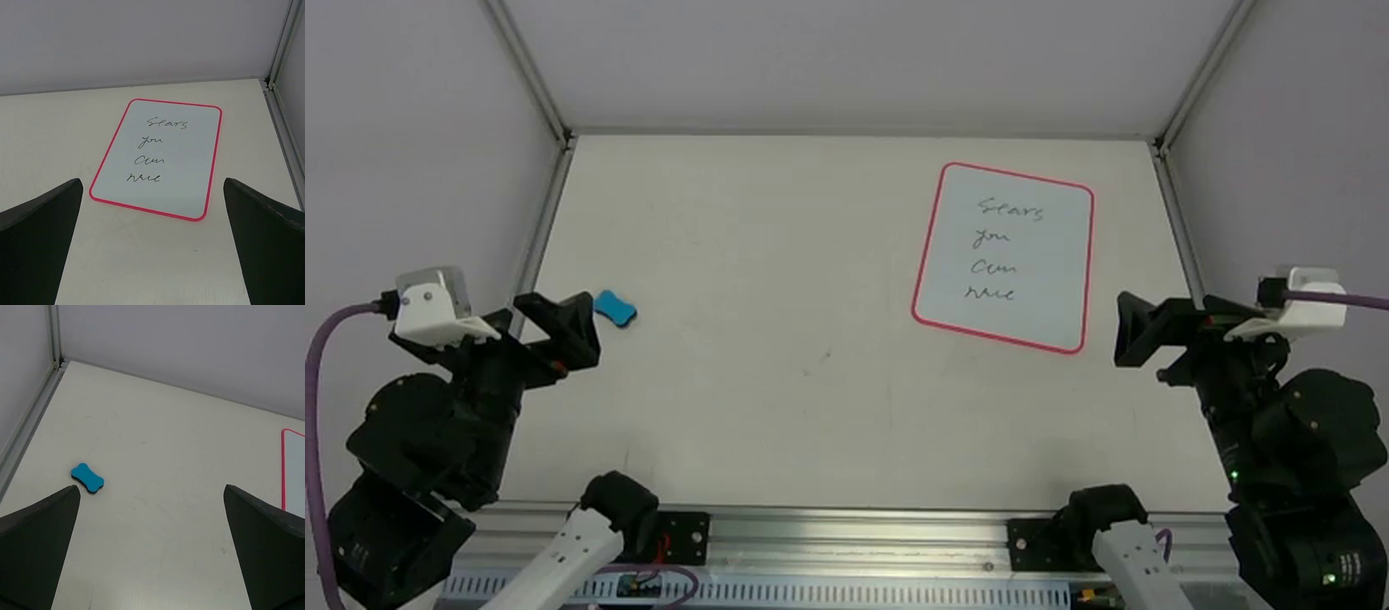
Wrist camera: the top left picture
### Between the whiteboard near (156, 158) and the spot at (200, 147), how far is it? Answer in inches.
roughly 4.6 inches

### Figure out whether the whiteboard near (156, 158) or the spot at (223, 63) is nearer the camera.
the whiteboard near (156, 158)

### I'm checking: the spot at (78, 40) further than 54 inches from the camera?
no

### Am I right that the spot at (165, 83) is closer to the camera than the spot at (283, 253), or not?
no

